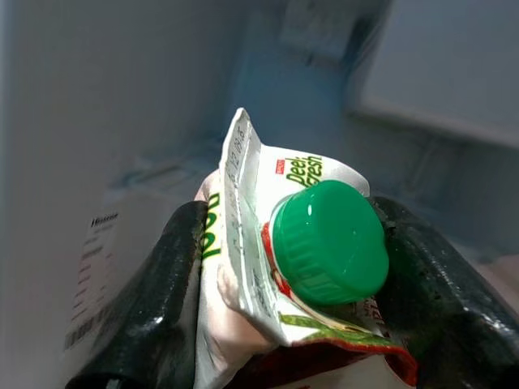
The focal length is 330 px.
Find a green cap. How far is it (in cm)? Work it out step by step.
Position in the image: (330, 254)
Endpoints: (306, 188), (351, 301)
Size in the image = √((351 − 306)² + (301 − 188)²) = 122 px
Actual size ≈ 2.6 cm
Distance = focal length × actual size / size in the image = 330 × 2.6 / 122 = 7.0 cm
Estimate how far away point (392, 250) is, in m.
0.075
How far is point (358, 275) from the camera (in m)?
0.068
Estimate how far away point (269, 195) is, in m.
0.091
